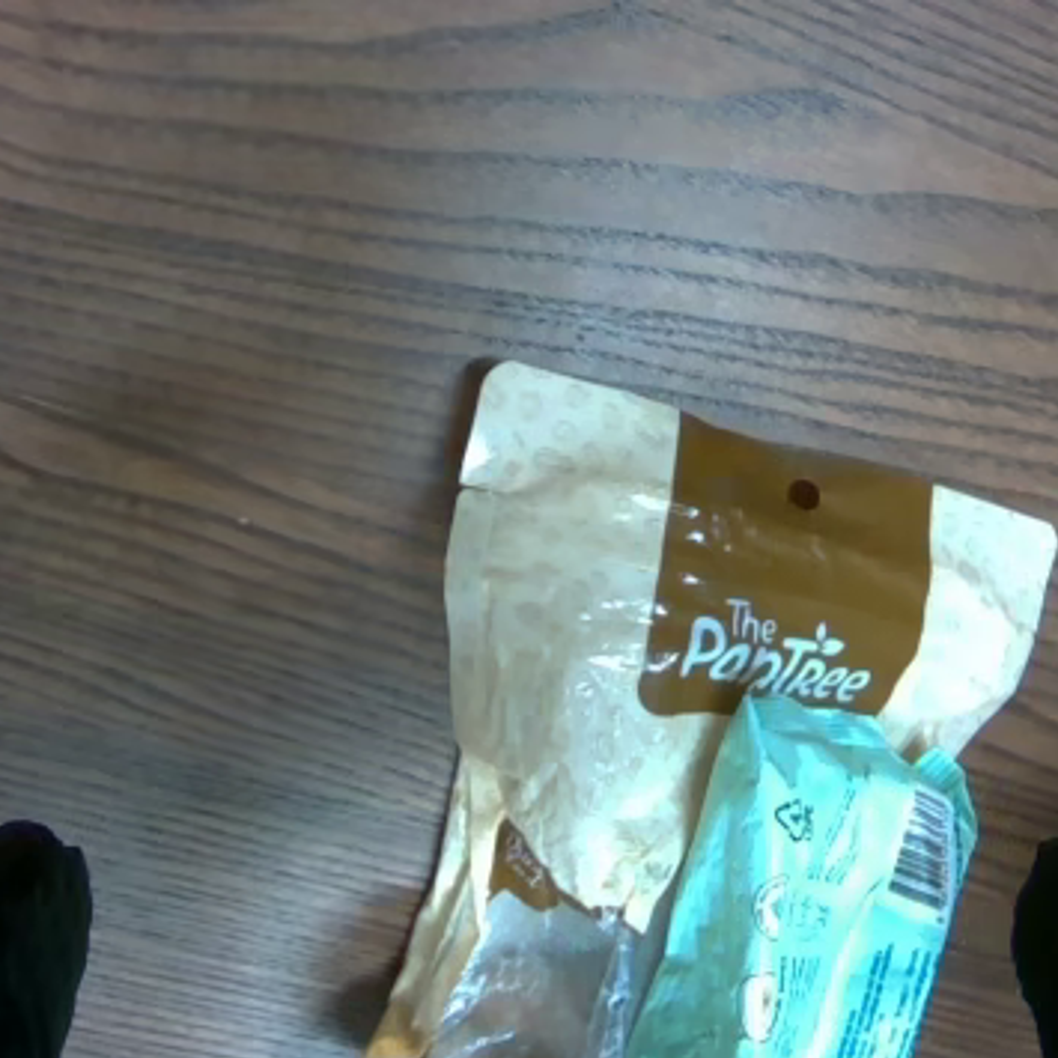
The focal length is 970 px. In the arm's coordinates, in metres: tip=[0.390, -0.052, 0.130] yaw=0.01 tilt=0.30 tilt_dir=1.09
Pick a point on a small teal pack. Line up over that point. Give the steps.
Small teal pack: at (832, 844)
Where the gripper would land: (462, 604)
Error right in the picture ≈ 0.076 m
Error up in the picture ≈ -0.048 m
Picture right, in the arm's axes = (cos(yaw), sin(yaw)) = (cos(0.01), sin(0.01)) = (1.000, 0.010)
Picture up, in the arm's axes = (-sin(yaw), cos(yaw)) = (-0.010, 1.000)
Move = error right × picture right + error up × picture up = 0.076 × (1.000, 0.010) + (-0.048) × (-0.010, 1.000) = (0.076, -0.047) m
New position = tip + move = (0.390, -0.052) + (0.076, -0.047) = (0.466, -0.099) m
Distance to move = √(0.076² + (-0.047)²) = 0.089 m
Lined up before the move (within 0.02 m)? 0.089 ≥ 0.02, so no
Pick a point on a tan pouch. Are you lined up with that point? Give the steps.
Tan pouch: at (695, 564)
Where the gripper would land: (462, 604)
Error right in the picture ≈ 0.048 m
Error up in the picture ≈ 0.009 m
Picture right, in the arm's axes = (cos(yaw), sin(yaw)) = (cos(0.01), sin(0.01)) = (1.000, 0.010)
Picture up, in the arm's axes = (-sin(yaw), cos(yaw)) = (-0.010, 1.000)
Move = error right × picture right + error up × picture up = 0.048 × (1.000, 0.010) + 0.009 × (-0.010, 1.000) = (0.048, 0.009) m
New position = tip + move = (0.390, -0.052) + (0.048, 0.009) = (0.438, -0.043) m
Distance to move = √(0.048² + 0.009²) = 0.049 m
Lined up (within 0.02 m)? 0.049 ≥ 0.02, so no
